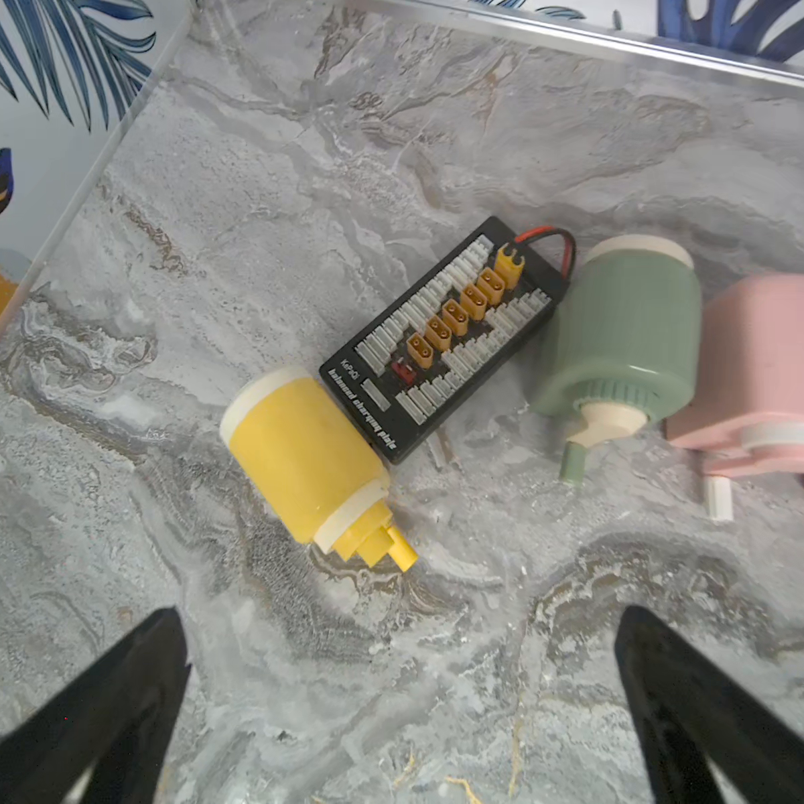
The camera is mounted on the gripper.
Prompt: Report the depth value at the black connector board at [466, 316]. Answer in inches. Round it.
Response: Estimated at 10 inches.

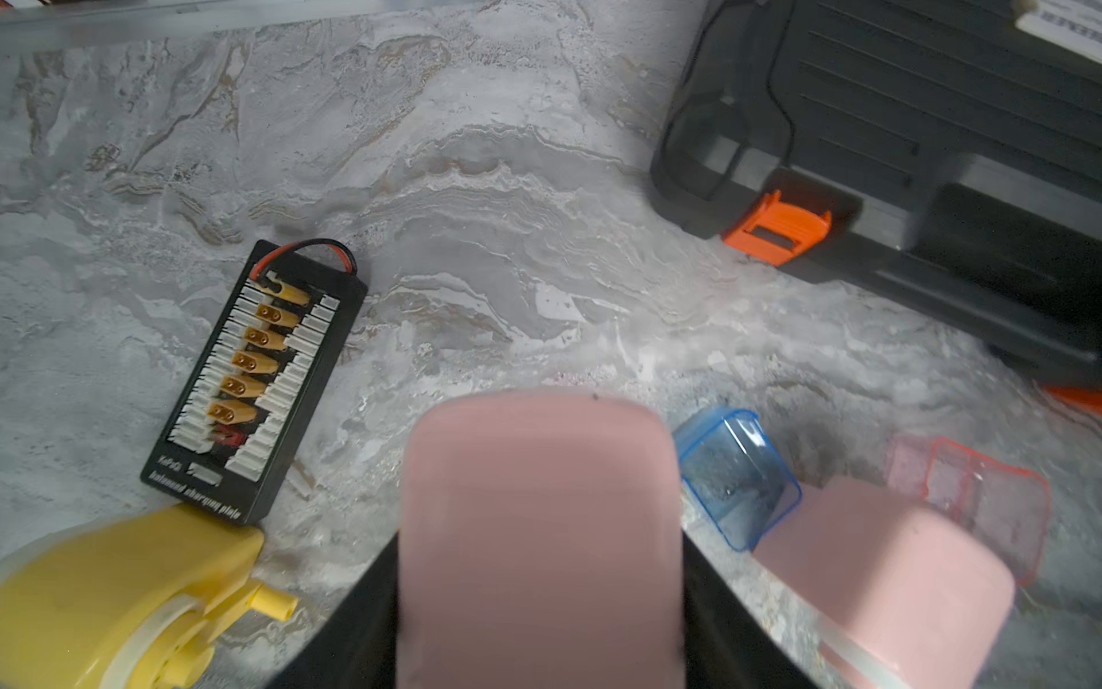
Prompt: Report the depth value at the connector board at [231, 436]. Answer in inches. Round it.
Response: Estimated at 9 inches.

